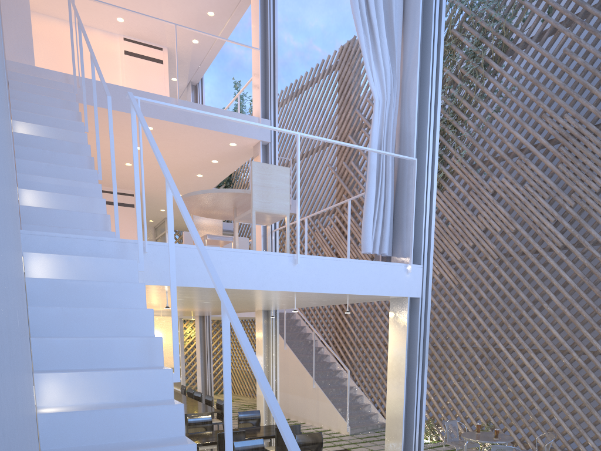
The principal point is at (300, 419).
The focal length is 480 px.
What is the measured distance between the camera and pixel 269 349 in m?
4.24

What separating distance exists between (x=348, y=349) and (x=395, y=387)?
3.25 m

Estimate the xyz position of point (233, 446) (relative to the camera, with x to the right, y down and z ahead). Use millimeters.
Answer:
(-389, 156, 2817)

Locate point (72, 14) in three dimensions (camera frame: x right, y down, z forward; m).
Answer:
(-1.97, -3.49, 4.16)

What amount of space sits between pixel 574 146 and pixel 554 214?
0.46m

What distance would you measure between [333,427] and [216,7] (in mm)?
3860

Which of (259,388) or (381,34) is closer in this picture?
(381,34)

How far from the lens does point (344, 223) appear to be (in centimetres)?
563

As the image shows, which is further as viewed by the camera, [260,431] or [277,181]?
[260,431]

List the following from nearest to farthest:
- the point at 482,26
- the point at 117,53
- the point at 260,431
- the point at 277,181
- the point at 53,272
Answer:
the point at 53,272 < the point at 277,181 < the point at 260,431 < the point at 482,26 < the point at 117,53

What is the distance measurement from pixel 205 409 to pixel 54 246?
2602mm

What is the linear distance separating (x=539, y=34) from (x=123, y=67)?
11.7 feet

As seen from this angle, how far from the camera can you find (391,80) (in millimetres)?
2396

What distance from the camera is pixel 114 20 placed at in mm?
4239

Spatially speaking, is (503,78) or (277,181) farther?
(503,78)

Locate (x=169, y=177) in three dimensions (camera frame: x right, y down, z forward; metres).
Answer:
(-0.37, -0.68, 1.35)

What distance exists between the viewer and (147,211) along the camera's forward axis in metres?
6.18

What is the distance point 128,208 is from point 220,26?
1.94 metres

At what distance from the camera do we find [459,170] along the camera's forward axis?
422 centimetres

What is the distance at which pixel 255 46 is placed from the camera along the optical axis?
3817mm

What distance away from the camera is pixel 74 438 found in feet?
4.05

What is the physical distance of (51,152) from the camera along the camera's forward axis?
8.05 ft

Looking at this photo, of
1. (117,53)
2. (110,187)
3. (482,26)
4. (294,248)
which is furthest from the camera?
(294,248)
